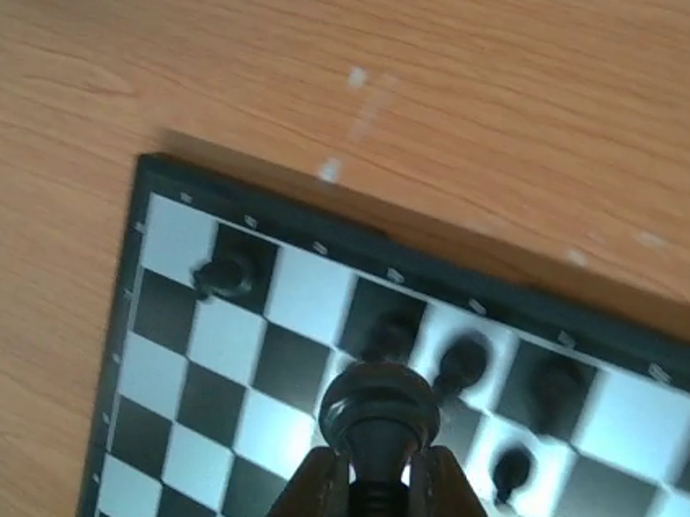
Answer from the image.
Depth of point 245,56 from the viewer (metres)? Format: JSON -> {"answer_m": 0.264}
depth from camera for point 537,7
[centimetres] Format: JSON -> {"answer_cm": 21.6}
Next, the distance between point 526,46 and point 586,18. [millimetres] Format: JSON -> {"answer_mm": 21}
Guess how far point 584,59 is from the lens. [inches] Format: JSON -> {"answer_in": 8.4}
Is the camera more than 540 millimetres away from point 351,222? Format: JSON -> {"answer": false}
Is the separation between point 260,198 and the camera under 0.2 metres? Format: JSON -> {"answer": false}
